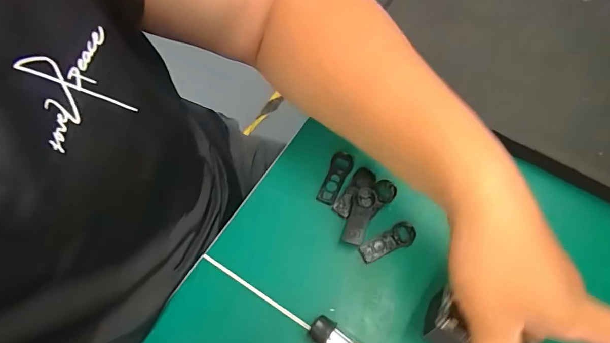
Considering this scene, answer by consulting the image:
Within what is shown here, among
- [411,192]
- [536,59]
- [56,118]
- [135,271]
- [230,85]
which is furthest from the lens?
[230,85]

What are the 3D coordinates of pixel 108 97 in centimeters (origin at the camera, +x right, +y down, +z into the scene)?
(-10.9, -4.1, 22.3)

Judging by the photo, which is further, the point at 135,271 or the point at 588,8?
the point at 588,8

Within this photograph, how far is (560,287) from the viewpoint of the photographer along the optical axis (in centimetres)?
21.0

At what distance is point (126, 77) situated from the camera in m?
0.229

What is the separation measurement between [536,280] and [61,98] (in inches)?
10.94

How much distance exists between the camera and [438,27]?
0.426 m

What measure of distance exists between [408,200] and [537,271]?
154 millimetres

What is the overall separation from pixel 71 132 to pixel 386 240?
10.07 inches

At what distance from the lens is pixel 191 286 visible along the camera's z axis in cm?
38.5

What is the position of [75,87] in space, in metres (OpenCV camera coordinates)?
(-0.118, -0.043, 0.209)

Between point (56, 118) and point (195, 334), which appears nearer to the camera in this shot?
point (56, 118)

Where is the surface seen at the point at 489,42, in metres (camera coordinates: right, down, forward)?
(0.201, -0.140, 0.401)

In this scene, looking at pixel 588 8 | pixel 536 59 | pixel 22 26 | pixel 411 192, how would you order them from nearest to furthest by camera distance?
pixel 22 26 → pixel 411 192 → pixel 536 59 → pixel 588 8

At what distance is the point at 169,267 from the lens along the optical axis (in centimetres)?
33.5

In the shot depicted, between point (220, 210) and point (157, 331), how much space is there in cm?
12.4

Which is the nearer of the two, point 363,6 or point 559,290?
point 559,290

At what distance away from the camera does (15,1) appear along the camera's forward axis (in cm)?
17.5

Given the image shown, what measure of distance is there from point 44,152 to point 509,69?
427mm

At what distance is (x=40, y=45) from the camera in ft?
0.618

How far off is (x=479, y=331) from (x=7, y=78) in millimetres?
275

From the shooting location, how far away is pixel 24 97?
19.1cm

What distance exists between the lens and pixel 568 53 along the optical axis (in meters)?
0.386
